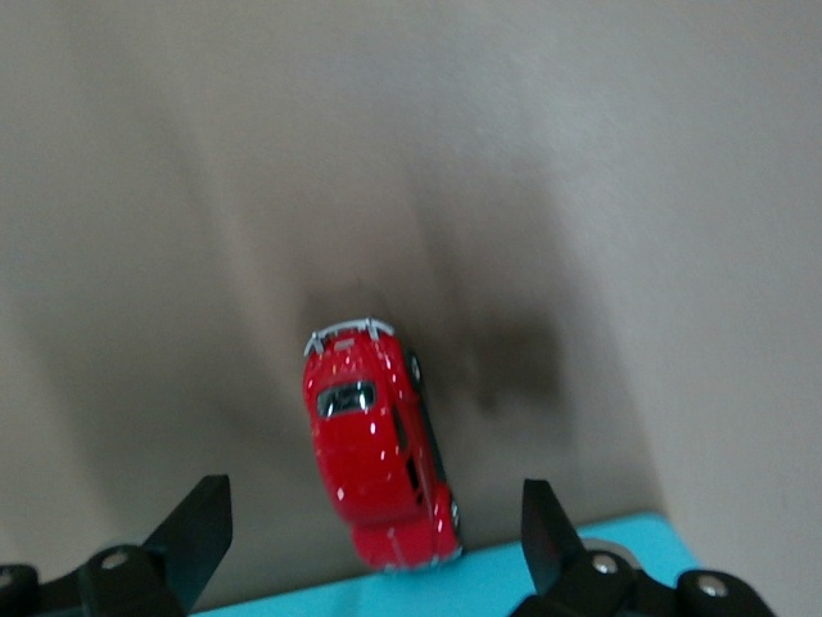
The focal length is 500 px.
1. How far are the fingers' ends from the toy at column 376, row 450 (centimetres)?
2.5
